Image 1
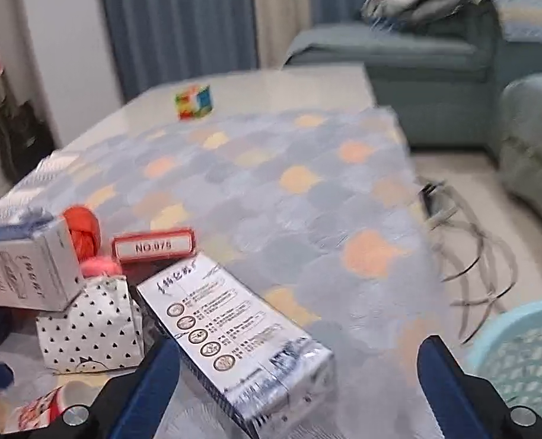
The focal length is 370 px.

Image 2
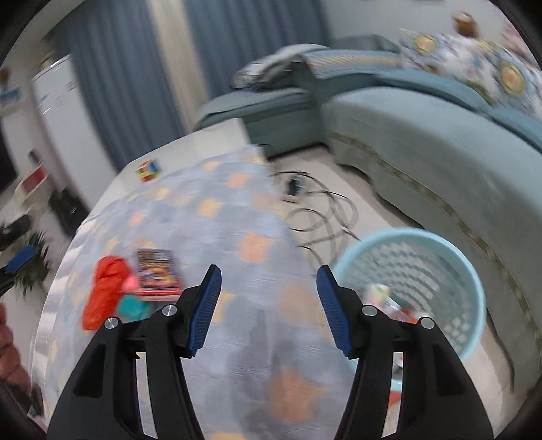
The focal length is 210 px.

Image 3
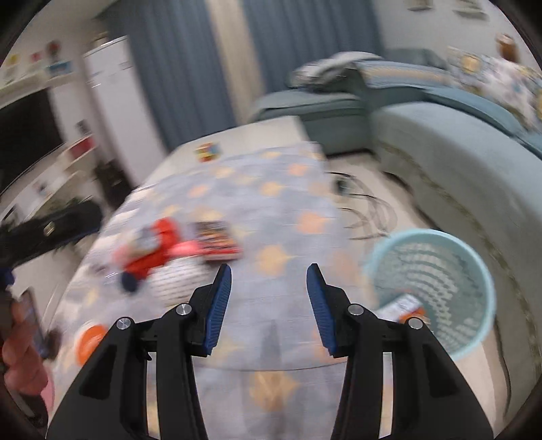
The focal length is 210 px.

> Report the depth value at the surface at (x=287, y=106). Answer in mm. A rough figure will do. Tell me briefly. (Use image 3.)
Looks like 1100 mm.
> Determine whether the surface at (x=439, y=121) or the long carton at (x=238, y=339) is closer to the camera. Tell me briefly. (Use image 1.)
The long carton at (x=238, y=339), I think.
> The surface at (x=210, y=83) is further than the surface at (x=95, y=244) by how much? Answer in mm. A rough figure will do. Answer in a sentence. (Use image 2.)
The surface at (x=210, y=83) is 1327 mm farther back.
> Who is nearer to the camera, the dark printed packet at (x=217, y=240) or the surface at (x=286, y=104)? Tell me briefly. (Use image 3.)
Looks like the dark printed packet at (x=217, y=240).
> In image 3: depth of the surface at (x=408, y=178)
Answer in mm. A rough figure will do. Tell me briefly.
Looks like 833 mm.
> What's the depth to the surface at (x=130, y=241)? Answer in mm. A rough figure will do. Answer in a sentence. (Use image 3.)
It's 280 mm away.
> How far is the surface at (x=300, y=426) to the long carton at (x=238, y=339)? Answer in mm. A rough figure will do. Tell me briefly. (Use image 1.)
Estimated: 58 mm.
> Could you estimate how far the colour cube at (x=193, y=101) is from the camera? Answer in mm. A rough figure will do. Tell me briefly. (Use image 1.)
Close to 696 mm.
